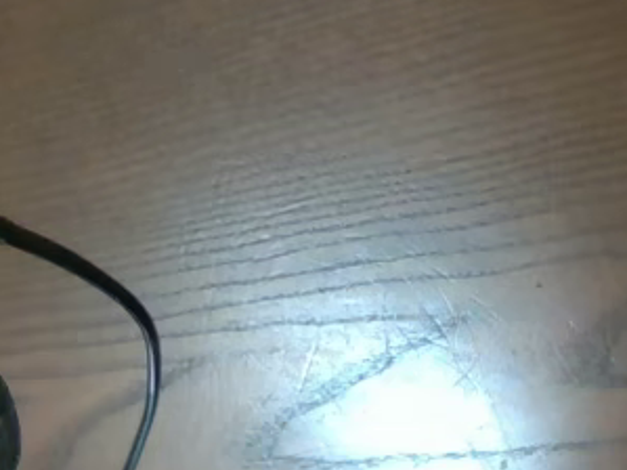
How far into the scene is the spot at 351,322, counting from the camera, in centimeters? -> 27.2 cm
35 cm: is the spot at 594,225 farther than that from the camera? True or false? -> False
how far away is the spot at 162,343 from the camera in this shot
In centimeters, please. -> 28.4 cm
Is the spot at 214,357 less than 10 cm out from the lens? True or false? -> False
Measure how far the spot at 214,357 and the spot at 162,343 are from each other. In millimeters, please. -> 22 mm
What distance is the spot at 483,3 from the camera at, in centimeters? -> 23.1 cm
